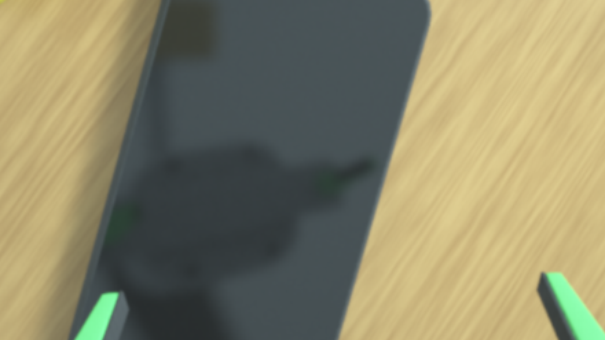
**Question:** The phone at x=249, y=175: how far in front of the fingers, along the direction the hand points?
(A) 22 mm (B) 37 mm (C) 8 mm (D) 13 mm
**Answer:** (B)

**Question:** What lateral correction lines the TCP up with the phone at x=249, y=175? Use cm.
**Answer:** Left: 2.0 cm

